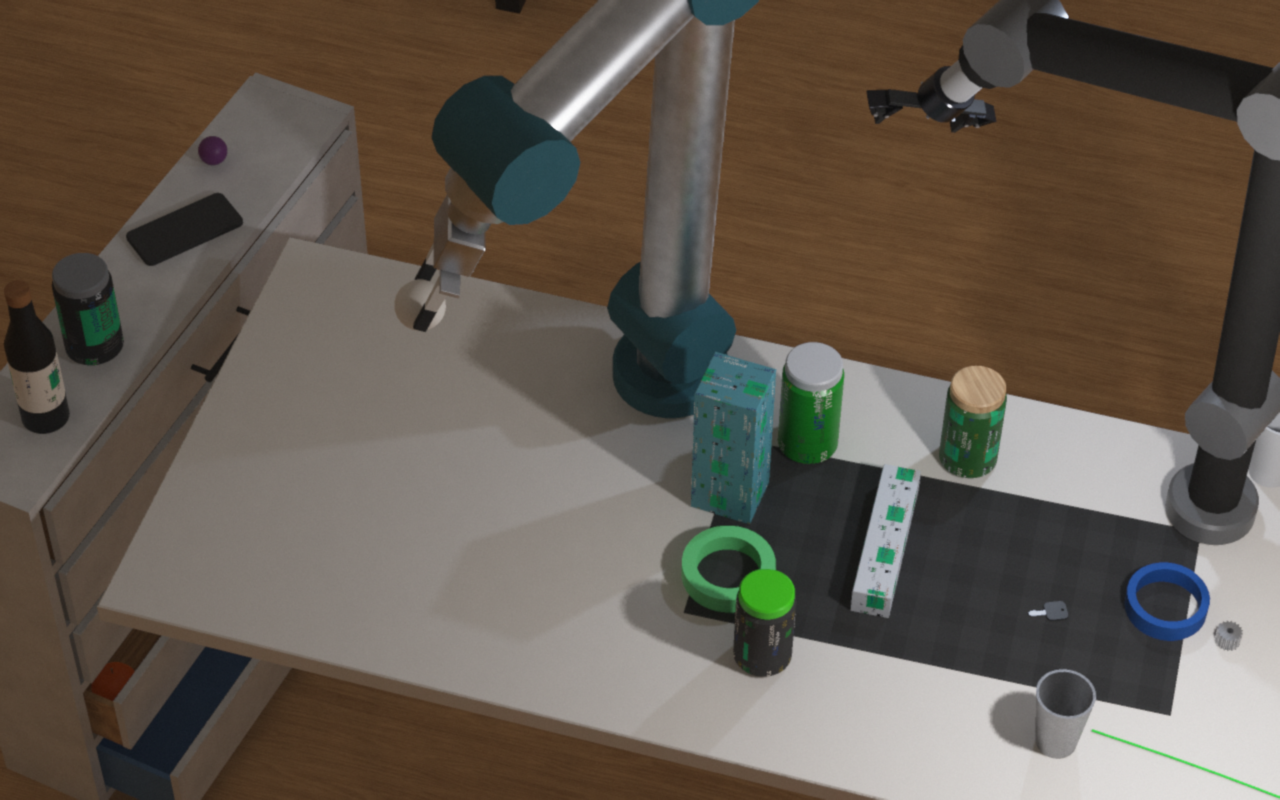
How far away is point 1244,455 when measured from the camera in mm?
3281

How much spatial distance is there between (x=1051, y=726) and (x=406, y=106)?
2.16m

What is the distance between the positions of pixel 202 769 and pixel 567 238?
1.20 metres

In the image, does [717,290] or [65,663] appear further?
[717,290]

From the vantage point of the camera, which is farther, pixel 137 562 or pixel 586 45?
pixel 137 562

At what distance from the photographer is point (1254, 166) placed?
9.767 feet

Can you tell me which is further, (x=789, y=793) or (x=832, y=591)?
(x=789, y=793)

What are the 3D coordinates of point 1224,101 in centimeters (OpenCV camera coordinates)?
(60.3, -30.8, 294.3)

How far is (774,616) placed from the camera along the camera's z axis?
124.17 inches

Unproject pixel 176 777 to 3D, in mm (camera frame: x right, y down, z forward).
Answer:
(-626, 510, 3852)

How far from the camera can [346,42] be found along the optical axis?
5009 millimetres

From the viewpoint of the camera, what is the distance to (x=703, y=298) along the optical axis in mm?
3400

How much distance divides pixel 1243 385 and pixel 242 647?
1173mm

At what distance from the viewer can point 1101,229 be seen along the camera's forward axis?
4.72m

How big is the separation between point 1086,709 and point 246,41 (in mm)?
2415

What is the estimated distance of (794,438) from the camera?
3413mm

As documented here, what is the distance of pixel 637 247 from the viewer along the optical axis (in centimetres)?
468.6
